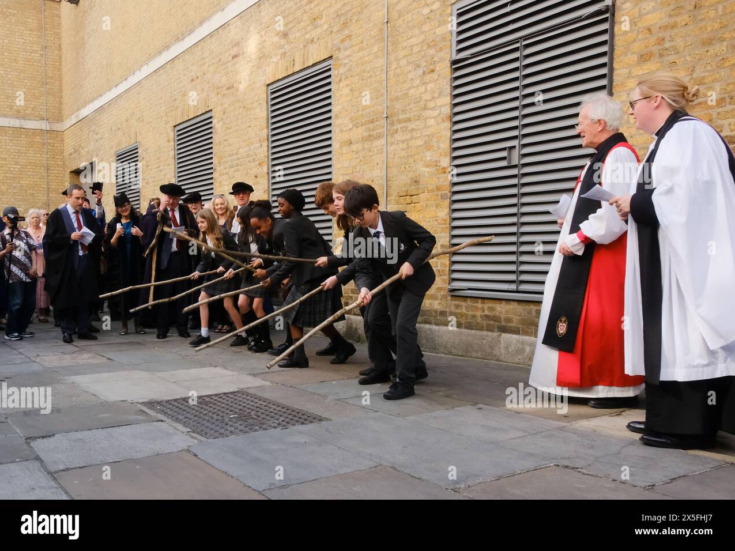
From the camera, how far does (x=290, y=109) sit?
1116 centimetres

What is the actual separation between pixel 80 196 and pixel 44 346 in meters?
2.08

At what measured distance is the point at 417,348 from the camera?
5.99 metres

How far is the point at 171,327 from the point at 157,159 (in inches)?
245

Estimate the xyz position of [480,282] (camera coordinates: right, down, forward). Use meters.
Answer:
(1.23, 0.08, 7.68)

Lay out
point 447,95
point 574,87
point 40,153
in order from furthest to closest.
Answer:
point 40,153 > point 447,95 > point 574,87

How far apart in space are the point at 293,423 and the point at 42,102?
22.7m

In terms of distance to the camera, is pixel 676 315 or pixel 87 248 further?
pixel 87 248

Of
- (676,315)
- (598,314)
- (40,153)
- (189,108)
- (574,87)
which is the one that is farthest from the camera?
(40,153)

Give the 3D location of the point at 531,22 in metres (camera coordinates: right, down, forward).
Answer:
(1.66, -2.55, 7.12)

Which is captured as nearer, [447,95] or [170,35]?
[447,95]

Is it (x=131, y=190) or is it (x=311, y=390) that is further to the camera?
(x=131, y=190)

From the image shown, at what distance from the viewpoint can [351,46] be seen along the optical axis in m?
9.54

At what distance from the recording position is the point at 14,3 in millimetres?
23470

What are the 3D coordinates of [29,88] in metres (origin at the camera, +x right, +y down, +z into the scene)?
(-11.32, -6.26, 23.60)

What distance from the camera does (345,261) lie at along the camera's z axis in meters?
6.87

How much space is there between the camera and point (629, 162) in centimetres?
499

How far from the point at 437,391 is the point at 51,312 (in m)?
10.4

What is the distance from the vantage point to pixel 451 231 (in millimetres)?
8071

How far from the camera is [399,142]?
28.5 ft

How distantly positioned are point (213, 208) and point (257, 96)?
10.3 feet

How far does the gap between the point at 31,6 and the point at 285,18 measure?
55.4 feet

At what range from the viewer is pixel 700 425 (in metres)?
3.97
